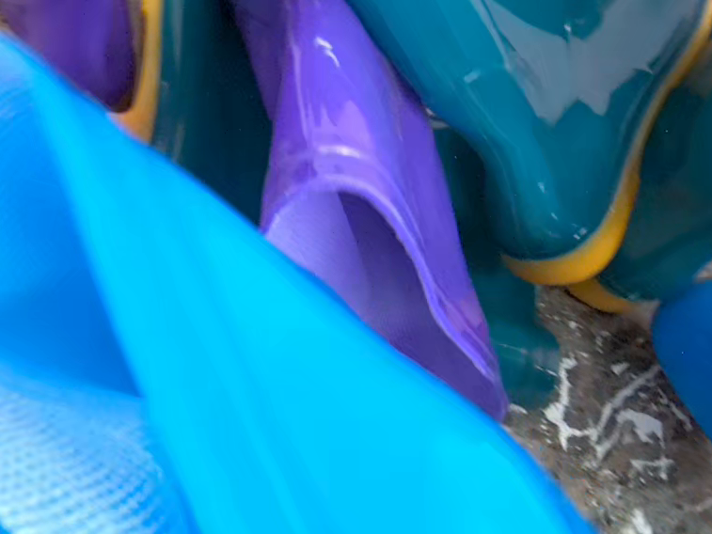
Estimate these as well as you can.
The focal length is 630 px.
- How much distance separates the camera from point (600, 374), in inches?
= 17
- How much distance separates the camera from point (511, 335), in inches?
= 15
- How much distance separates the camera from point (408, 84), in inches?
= 12
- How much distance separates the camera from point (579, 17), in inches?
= 15
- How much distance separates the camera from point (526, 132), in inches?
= 13
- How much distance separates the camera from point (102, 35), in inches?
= 12
